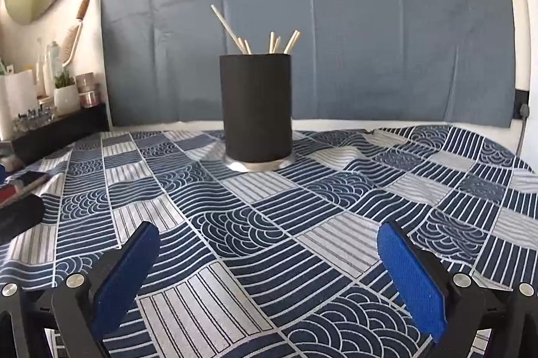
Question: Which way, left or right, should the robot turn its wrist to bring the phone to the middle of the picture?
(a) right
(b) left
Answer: b

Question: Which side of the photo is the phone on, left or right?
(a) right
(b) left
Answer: b

